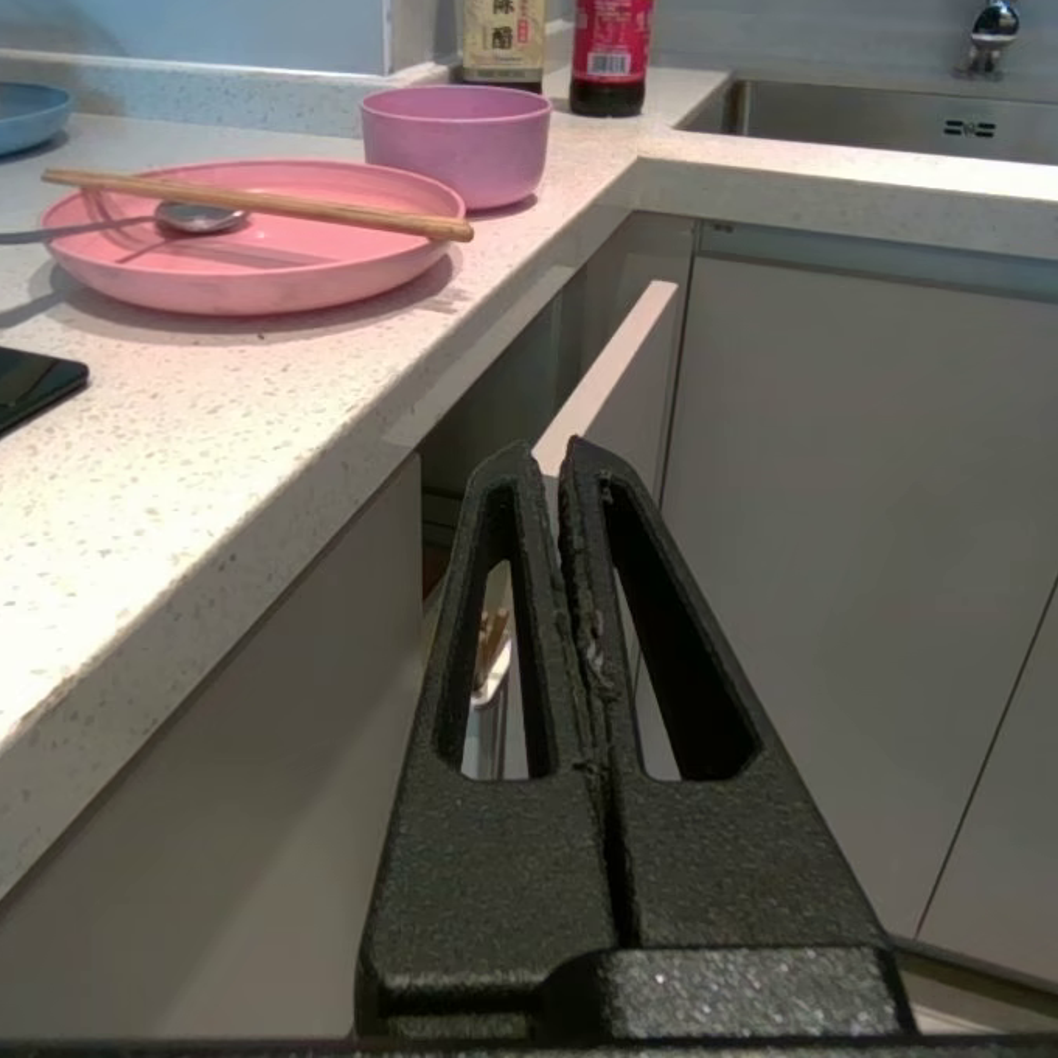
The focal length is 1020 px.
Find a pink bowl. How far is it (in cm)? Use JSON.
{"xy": [459, 135], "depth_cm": 55.0}
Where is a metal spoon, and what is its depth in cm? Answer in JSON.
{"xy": [184, 216], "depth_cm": 51.2}
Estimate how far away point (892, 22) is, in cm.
111.8
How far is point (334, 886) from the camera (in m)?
0.522
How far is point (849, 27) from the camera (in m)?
1.136
